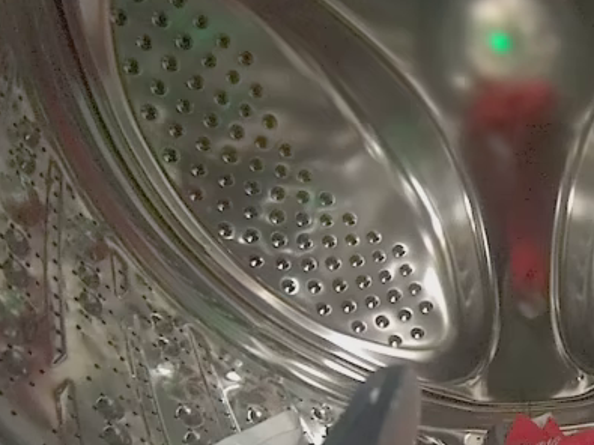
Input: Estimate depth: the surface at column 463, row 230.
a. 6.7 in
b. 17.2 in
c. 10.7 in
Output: b
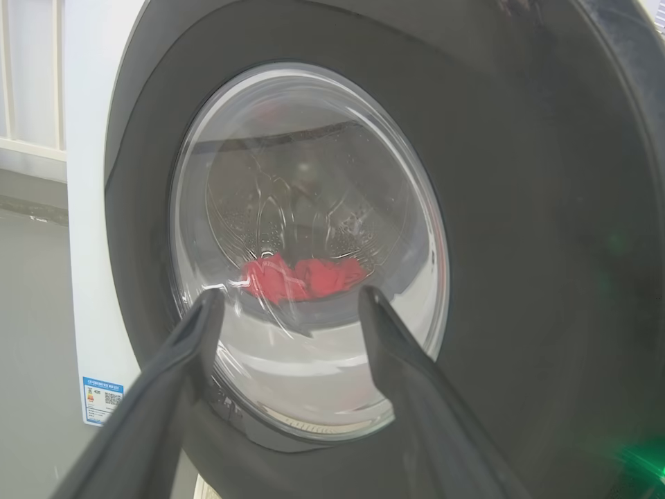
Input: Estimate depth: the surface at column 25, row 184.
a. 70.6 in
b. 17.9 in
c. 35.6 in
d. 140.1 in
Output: c
